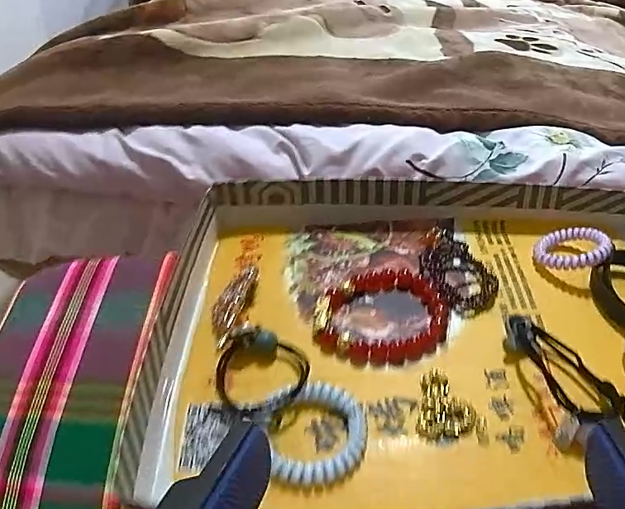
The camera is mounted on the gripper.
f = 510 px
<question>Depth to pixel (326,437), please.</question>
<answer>227 millimetres</answer>
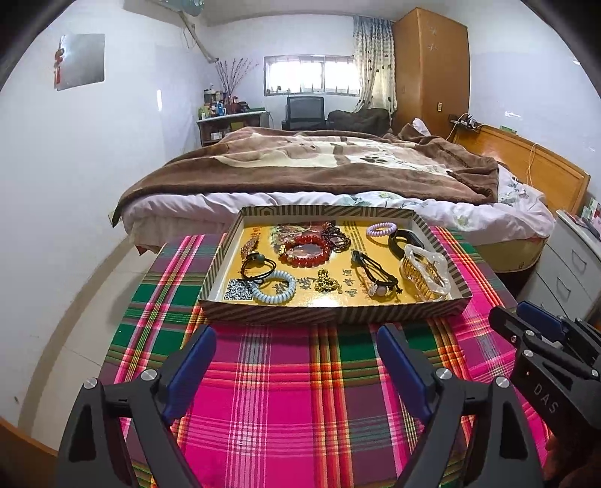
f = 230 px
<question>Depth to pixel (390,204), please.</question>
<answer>611 millimetres</answer>
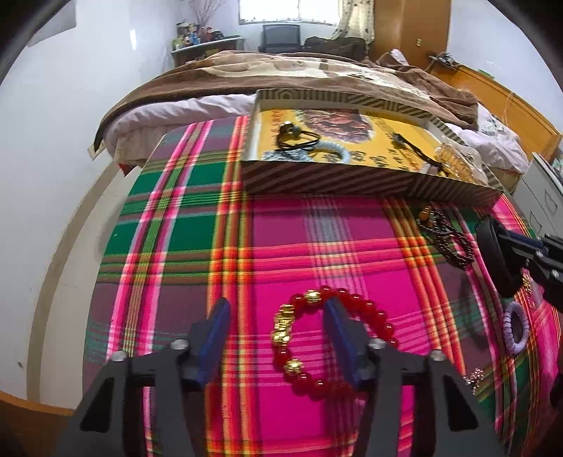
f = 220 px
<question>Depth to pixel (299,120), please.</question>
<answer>269 millimetres</answer>
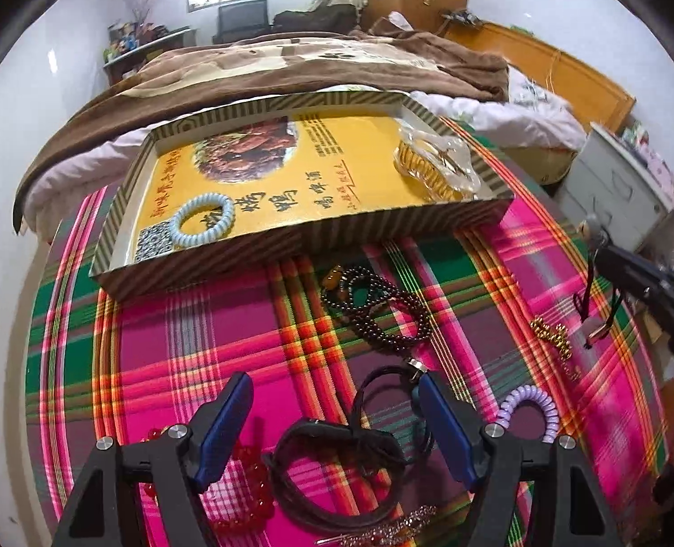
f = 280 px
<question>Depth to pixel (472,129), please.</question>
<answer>345 millimetres</answer>
